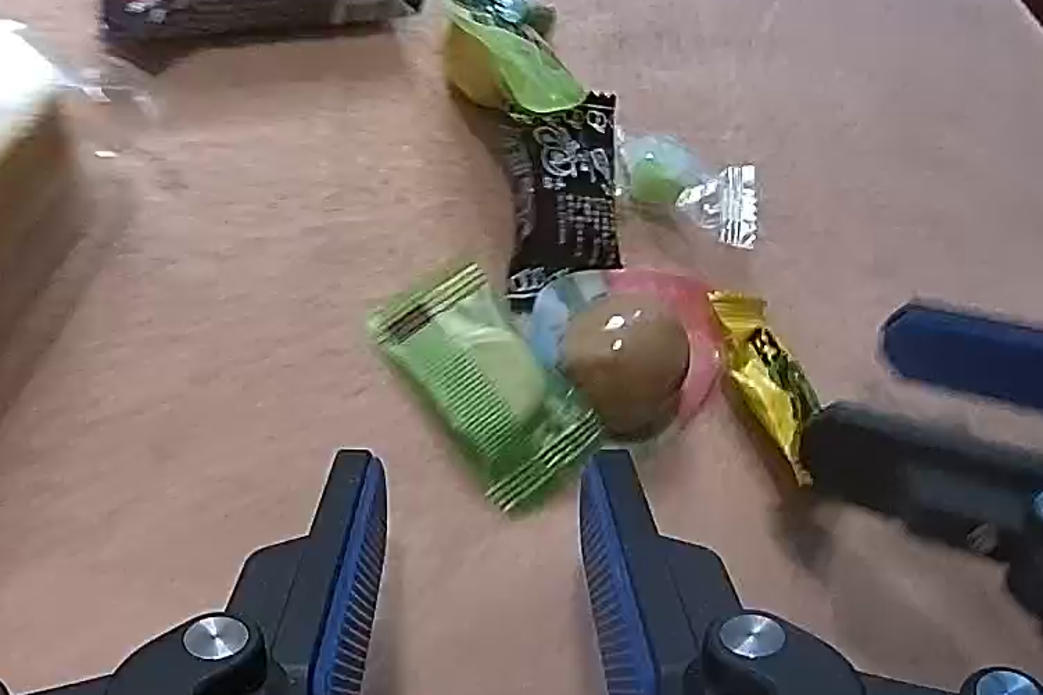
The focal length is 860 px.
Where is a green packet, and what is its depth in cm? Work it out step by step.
Location: (486, 382)
Opposite edges: (414, 287), (560, 483)
Apparent span = √((560 − 414)² + (483 − 287)²) = 244 px
Real span ≈ 4.7 cm
Distance from the camera = focal length × real span / apparent span = 860 × 4.7 / 244 = 16.6 cm
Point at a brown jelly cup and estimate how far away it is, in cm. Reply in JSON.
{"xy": [623, 364], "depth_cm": 16.4}
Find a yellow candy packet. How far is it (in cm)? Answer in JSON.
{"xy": [763, 376], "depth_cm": 17.3}
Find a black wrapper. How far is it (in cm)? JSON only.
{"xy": [565, 187], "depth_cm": 18.4}
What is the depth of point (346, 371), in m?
0.158
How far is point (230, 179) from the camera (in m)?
0.171
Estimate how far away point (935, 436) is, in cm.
12.8
